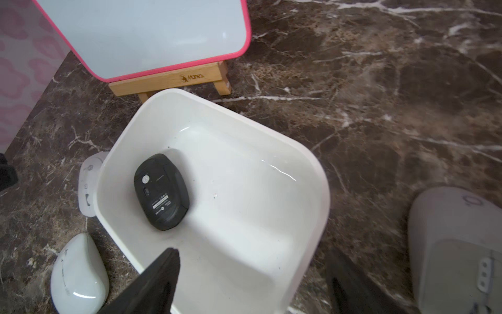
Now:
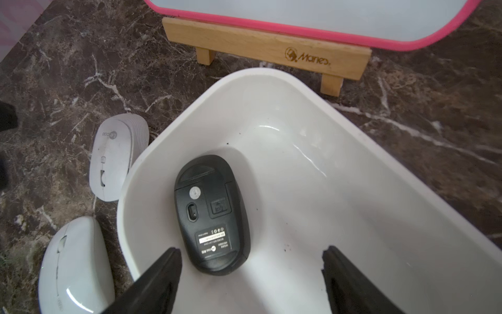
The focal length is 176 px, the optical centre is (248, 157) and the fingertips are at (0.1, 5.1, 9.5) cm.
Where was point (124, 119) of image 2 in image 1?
[97, 156]
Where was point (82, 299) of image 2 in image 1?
[86, 291]
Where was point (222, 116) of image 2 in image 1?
[154, 128]
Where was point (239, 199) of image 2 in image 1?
[175, 173]
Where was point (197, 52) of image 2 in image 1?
[140, 98]
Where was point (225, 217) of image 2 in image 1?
[166, 186]
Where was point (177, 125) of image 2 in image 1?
[121, 139]
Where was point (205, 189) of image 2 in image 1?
[151, 174]
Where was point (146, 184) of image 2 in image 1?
[110, 181]
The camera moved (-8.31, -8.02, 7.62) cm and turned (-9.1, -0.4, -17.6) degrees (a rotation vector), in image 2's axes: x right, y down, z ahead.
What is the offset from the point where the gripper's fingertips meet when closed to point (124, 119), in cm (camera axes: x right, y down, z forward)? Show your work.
Same point in image 1: (97, 156)
Lens distortion: small, but non-square pixels can throw off triangulation
Depth by eye ≈ 20.1 cm
Right of the camera ≈ -14.3 cm
Down from the camera ≈ -4.0 cm
From the fingertips = (right, down, depth) − fingertips = (-14.3, -4.0, 20.1) − (0.1, 5.1, 9.5) = (-14.4, -9.1, 10.6) cm
If I closed now, would that point be between the fingertips? no
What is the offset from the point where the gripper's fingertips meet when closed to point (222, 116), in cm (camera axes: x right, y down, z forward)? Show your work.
Same point in image 1: (154, 128)
Lens distortion: small
With the camera's turn undone = (154, 128) rotated by (9.1, 0.4, 17.6) degrees = (169, 70)
Shift in x = 169 − 222 = -53 px
Pixels from centre = 169 − 248 = -79 px
Depth = (focal length × move right − pixels from centre × move ahead) ÷ shift = (176 × (-8.31) − (-79) × 7.62) ÷ (-53) = (-1462.56 − (-601.98)) ÷ (-53) = -860.58 ÷ (-53) = 16.2 cm
Right of the camera ≈ -2.4 cm
Down from the camera ≈ -3.5 cm
From the fingertips = (right, down, depth) − fingertips = (-2.4, -3.5, 16.2) − (0.1, 5.1, 9.5) = (-2.5, -8.6, 6.7) cm
If I closed now, would that point be between the fingertips? no
